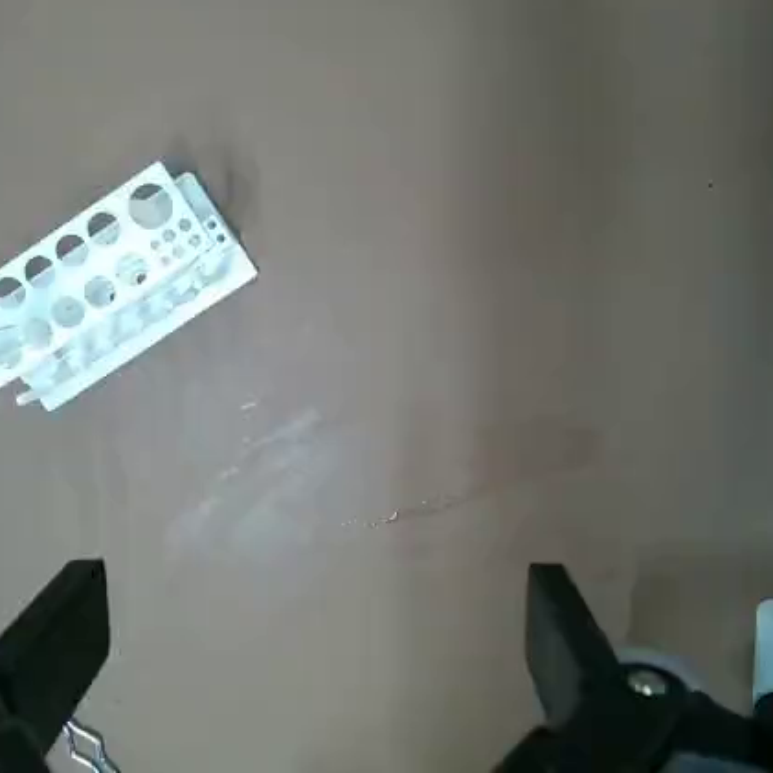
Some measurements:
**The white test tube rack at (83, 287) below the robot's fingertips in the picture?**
no

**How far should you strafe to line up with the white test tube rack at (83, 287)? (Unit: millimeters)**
191 mm to the left

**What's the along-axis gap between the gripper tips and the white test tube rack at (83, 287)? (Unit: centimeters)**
34.8 cm

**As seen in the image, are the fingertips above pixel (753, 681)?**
yes

